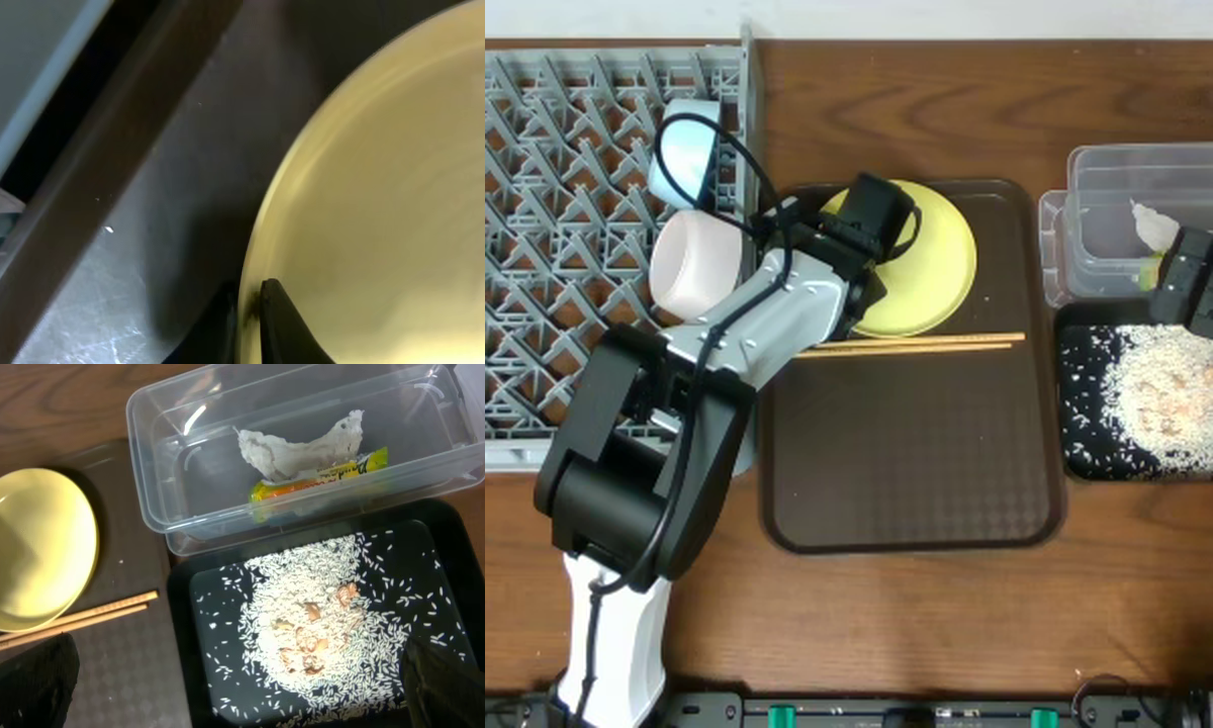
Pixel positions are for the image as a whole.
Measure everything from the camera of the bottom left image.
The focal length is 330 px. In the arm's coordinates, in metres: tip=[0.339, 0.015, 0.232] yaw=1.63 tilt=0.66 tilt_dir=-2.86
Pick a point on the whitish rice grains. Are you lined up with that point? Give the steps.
Whitish rice grains: at (307, 616)
Where the gripper would land, going straight down: (276, 629)
Offset right in the image ≈ 0.032 m
Offset up in the image ≈ 0.012 m
Image right, in the arm's axes = (cos(yaw), sin(yaw)) = (cos(1.63), sin(1.63)) = (-0.059, 0.998)
Image up, in the arm's axes = (-sin(yaw), cos(yaw)) = (-0.998, -0.059)
Move = offset right × image right + offset up × image up = 0.032 × (-0.059, 0.998) + 0.012 × (-0.998, -0.059) = (-0.014, 0.031) m
New position = tip + move = (0.339, 0.015) + (-0.014, 0.031) = (0.325, 0.046) m
Distance to move = √((-0.014)² + 0.031²) = 0.034 m
Lined up (within 0.02 m)? 0.034 ≥ 0.02, so no
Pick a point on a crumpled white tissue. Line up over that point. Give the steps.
Crumpled white tissue: at (293, 450)
Where the gripper would land, going straight down: (276, 629)
Offset right in the image ≈ 0.023 m
Offset up in the image ≈ 0.176 m
Image right, in the arm's axes = (cos(yaw), sin(yaw)) = (cos(1.63), sin(1.63)) = (-0.059, 0.998)
Image up, in the arm's axes = (-sin(yaw), cos(yaw)) = (-0.998, -0.059)
Move = offset right × image right + offset up × image up = 0.023 × (-0.059, 0.998) + 0.176 × (-0.998, -0.059) = (-0.177, 0.013) m
New position = tip + move = (0.339, 0.015) + (-0.177, 0.013) = (0.162, 0.028) m
Distance to move = √((-0.177)² + 0.013²) = 0.177 m
Already lined up (within 0.02 m)? 0.177 ≥ 0.02, so no
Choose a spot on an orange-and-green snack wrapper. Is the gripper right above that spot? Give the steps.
Orange-and-green snack wrapper: at (319, 473)
Where the gripper would land, going straight down: (276, 629)
Offset right in the image ≈ 0.047 m
Offset up in the image ≈ 0.144 m
Image right, in the arm's axes = (cos(yaw), sin(yaw)) = (cos(1.63), sin(1.63)) = (-0.059, 0.998)
Image up, in the arm's axes = (-sin(yaw), cos(yaw)) = (-0.998, -0.059)
Move = offset right × image right + offset up × image up = 0.047 × (-0.059, 0.998) + 0.144 × (-0.998, -0.059) = (-0.146, 0.038) m
New position = tip + move = (0.339, 0.015) + (-0.146, 0.038) = (0.193, 0.053) m
Distance to move = √((-0.146)² + 0.038²) = 0.151 m
Lined up (within 0.02 m)? 0.151 ≥ 0.02, so no
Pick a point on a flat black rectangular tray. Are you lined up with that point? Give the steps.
Flat black rectangular tray: at (449, 546)
Where the gripper would land, going straight down: (276, 629)
Offset right in the image ≈ 0.163 m
Offset up in the image ≈ 0.077 m
Image right, in the arm's axes = (cos(yaw), sin(yaw)) = (cos(1.63), sin(1.63)) = (-0.059, 0.998)
Image up, in the arm's axes = (-sin(yaw), cos(yaw)) = (-0.998, -0.059)
Move = offset right × image right + offset up × image up = 0.163 × (-0.059, 0.998) + 0.077 × (-0.998, -0.059) = (-0.086, 0.158) m
New position = tip + move = (0.339, 0.015) + (-0.086, 0.158) = (0.253, 0.173) m
Distance to move = √((-0.086)² + 0.158²) = 0.180 m
Lined up (within 0.02 m)? 0.180 ≥ 0.02, so no
